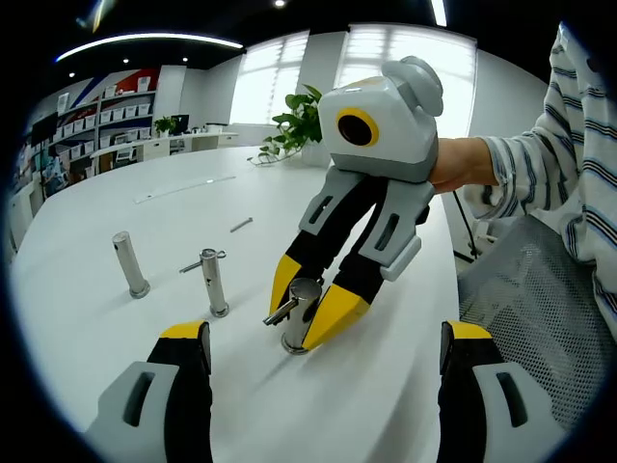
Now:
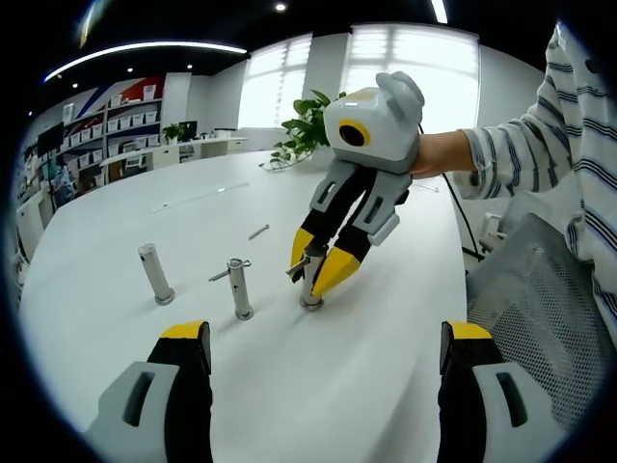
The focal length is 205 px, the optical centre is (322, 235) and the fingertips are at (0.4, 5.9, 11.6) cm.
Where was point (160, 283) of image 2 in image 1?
[135, 274]
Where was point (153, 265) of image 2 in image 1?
[127, 254]
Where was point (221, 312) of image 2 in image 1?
[195, 307]
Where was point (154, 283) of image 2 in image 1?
[129, 274]
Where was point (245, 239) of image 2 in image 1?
[226, 232]
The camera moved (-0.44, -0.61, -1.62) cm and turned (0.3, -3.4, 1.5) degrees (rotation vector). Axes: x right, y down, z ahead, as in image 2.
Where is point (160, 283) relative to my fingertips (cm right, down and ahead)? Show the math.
Same point in image 1: (135, 274)
Lens distortion: too large to triangulate
Estimated depth: about 15.5 cm
Right of the camera: about -16.4 cm
Down from the camera: about 4.8 cm
From the fingertips = (right, down, depth) - fingertips = (-16.4, 4.8, 15.5) - (0.4, 5.9, 11.6) = (-16.8, -1.1, 3.9) cm
Between the fingers? no
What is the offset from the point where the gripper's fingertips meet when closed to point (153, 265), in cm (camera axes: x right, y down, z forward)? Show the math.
Same point in image 1: (127, 254)
Lens distortion: too large to triangulate
Estimated depth: about 14.4 cm
Right of the camera: about -16.1 cm
Down from the camera: about 2.8 cm
From the fingertips = (right, down, depth) - fingertips = (-16.1, 2.8, 14.4) - (0.4, 5.9, 11.6) = (-16.5, -3.1, 2.8) cm
Between the fingers? no
